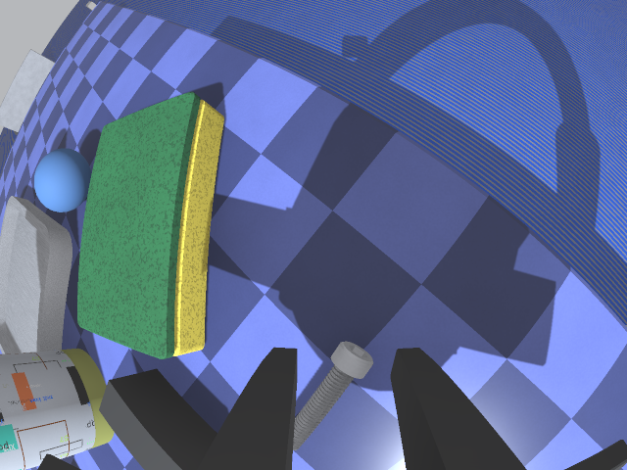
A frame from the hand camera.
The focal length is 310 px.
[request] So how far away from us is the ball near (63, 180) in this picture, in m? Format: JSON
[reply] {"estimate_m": 0.131}
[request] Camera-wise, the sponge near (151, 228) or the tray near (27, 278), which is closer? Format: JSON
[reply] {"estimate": "sponge"}
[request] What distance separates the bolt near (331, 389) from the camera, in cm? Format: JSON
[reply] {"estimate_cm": 8.7}
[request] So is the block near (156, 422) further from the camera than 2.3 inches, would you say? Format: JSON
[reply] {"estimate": true}
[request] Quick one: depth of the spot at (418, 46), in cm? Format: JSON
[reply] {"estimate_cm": 74.1}
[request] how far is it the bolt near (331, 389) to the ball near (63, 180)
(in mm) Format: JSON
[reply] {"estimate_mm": 171}
